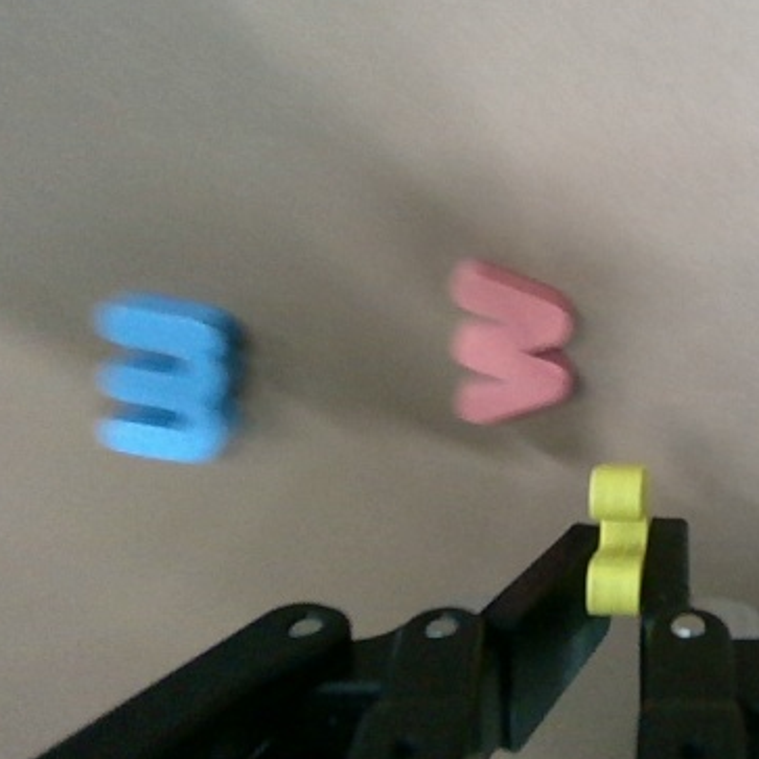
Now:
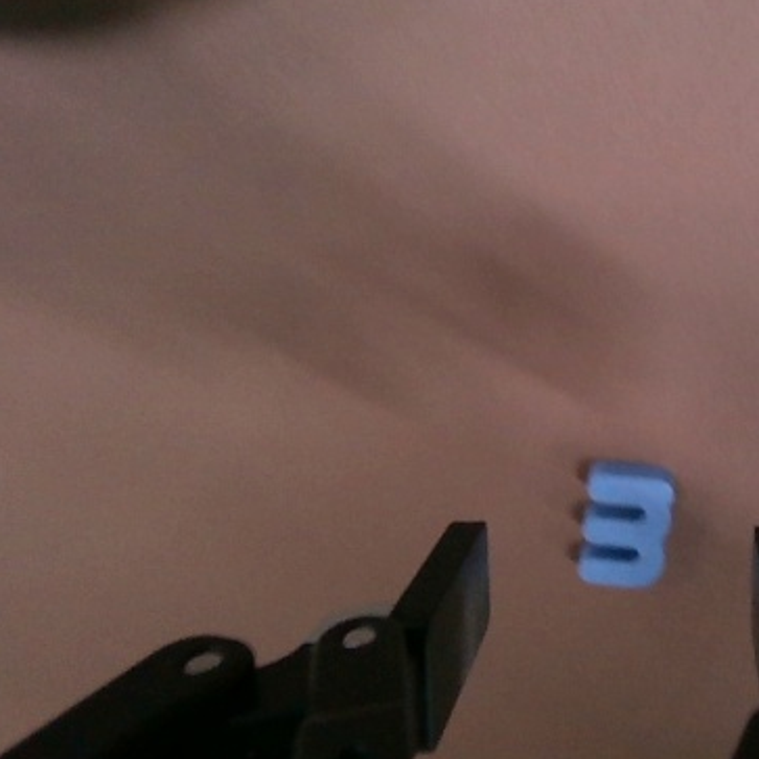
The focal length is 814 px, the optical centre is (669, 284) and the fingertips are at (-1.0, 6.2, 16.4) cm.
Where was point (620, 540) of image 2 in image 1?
[152, 398]
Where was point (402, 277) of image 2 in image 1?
out of view
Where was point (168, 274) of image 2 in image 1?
out of view
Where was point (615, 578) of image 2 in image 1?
[152, 448]
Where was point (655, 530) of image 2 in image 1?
[197, 386]
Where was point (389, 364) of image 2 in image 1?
out of view
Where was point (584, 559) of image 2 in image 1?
[104, 420]
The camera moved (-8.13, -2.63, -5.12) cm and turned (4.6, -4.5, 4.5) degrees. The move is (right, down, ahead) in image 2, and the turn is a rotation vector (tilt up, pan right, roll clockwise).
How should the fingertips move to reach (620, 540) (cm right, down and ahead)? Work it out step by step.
In image 1: (152, 398)
Lens distortion: small
Without the rotation = (152, 398) rotated by (-4.6, 4.5, -4.5) degrees = (243, 496)
Parallax in x = 243 - 620 = -377 px
Pixels from centre = 243 - 669 = -426 px
Depth = (focal length · move right - pixels from centre · move ahead) / parallax = (814 · (-8.13) - (-426) · (-5.12)) / (-377) = (-6617.82 - 2181.12) / (-377) = -8798.94 / (-377) = 23.3 cm
Right of the camera = (x - centre x) · depth / focal length = (620 - 669) · 23.3 / 814 = -1.4 cm
Down from the camera = (y - centre y) · depth / focal length = (540 - 284) · 23.3 / 814 = 7.3 cm
From the fingertips = (right, down, depth) - fingertips = (-1.4, 7.3, 23.3) - (-1.0, 6.2, 16.4) = (-0.4, 1.1, 6.9) cm
Between the fingers? no
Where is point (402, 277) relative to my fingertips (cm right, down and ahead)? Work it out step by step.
In image 1: out of view, so can't triangulate
Depth ≈ 21.3 cm
Right of the camera = (x - centre x) · depth / focal length = (402 - 669) · 21.3 / 814 = -7.0 cm
Down from the camera = (y - centre y) · depth / focal length = (277 - 284) · 21.3 / 814 = -0.2 cm
From the fingertips = (right, down, depth) - fingertips = (-7.0, -0.2, 21.3) - (-1.0, 6.2, 16.4) = (-6.0, -6.4, 4.9) cm
Between the fingers? no
